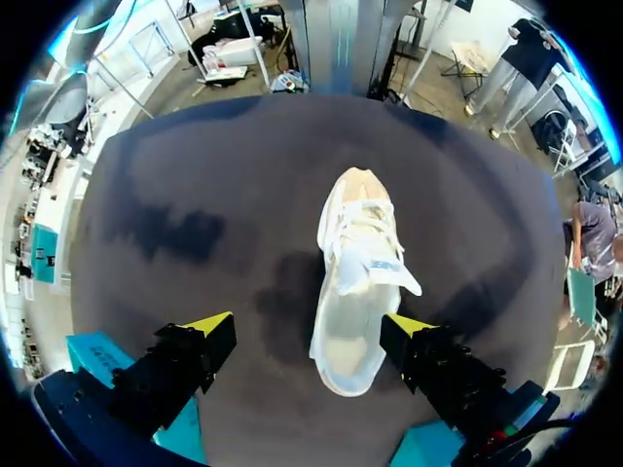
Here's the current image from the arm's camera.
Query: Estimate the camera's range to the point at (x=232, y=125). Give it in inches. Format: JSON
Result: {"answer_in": 14.1}
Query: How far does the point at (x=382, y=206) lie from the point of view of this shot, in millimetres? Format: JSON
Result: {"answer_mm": 217}
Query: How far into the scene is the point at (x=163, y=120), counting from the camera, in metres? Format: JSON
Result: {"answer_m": 0.391}
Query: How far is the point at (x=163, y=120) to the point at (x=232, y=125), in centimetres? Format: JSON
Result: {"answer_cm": 26.7}
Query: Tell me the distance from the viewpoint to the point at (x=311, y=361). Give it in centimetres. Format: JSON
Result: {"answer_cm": 27.0}
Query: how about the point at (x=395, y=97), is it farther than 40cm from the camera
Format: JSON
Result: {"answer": true}
